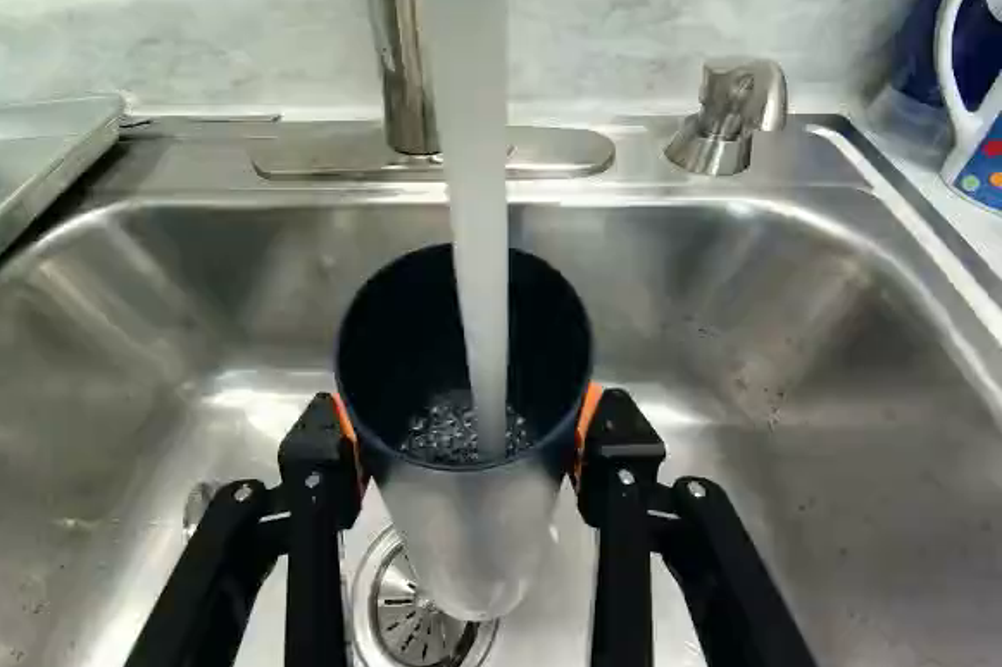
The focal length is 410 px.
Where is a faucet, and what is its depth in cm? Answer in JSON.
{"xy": [402, 59], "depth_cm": 22.1}
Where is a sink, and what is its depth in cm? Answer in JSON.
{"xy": [37, 440], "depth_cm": 26.2}
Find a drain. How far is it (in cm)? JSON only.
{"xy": [413, 623], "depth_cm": 30.6}
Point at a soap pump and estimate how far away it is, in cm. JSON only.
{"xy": [726, 121], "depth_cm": 24.9}
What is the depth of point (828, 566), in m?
0.243
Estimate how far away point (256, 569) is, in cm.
11.5
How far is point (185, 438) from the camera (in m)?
0.369
